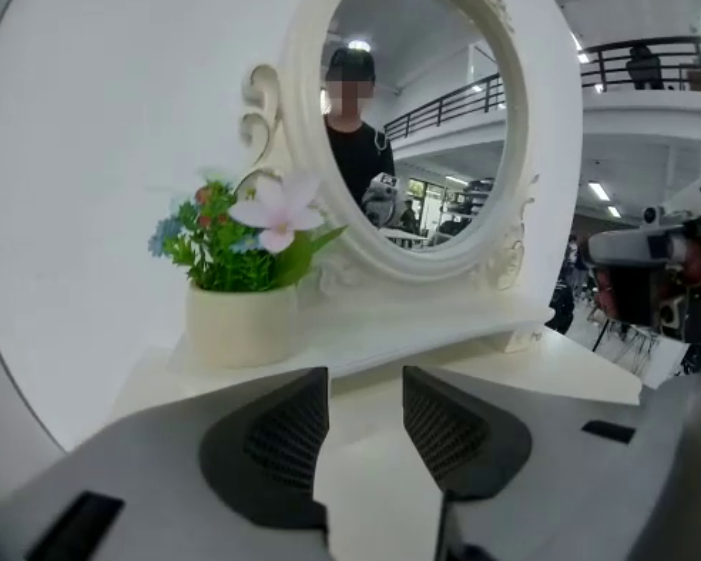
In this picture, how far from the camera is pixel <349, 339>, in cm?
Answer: 28.8 centimetres.
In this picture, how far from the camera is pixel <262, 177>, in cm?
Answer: 24.0 centimetres.
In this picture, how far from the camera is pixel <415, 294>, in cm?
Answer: 38.5 centimetres.
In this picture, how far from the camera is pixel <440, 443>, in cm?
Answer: 7.0 centimetres.
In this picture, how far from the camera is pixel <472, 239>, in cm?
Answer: 40.2 centimetres.
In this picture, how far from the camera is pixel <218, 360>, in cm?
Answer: 19.8 centimetres.
